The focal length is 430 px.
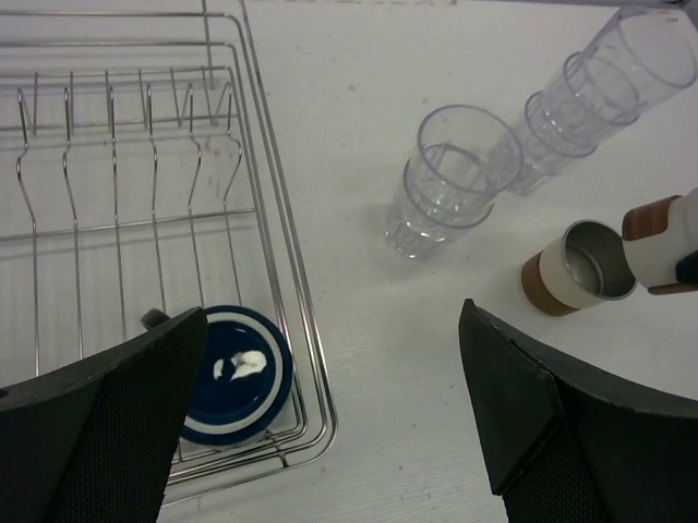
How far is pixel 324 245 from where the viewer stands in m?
0.41

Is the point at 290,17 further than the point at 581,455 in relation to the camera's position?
Yes

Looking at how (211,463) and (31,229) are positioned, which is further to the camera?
(31,229)

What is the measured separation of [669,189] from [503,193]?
0.819 ft

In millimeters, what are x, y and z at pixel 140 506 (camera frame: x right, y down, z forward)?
(-51, 57, 100)

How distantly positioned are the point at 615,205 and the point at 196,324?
53.7 centimetres

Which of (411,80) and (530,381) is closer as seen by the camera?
(530,381)

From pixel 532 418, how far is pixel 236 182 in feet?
1.25

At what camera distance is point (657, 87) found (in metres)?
0.33

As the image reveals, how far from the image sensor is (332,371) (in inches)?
14.60

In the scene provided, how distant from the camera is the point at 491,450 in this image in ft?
0.36

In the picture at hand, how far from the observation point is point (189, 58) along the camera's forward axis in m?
0.46

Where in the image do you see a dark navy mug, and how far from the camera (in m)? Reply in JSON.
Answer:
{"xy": [236, 371], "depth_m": 0.249}

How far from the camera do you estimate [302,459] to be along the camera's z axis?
0.34 meters

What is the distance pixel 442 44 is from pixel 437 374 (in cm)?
42.7

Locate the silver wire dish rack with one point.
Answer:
[273, 219]

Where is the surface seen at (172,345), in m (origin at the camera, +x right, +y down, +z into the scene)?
(-0.051, 0.023, 0.118)

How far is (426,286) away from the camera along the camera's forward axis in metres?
0.42

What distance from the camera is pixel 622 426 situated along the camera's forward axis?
0.206ft
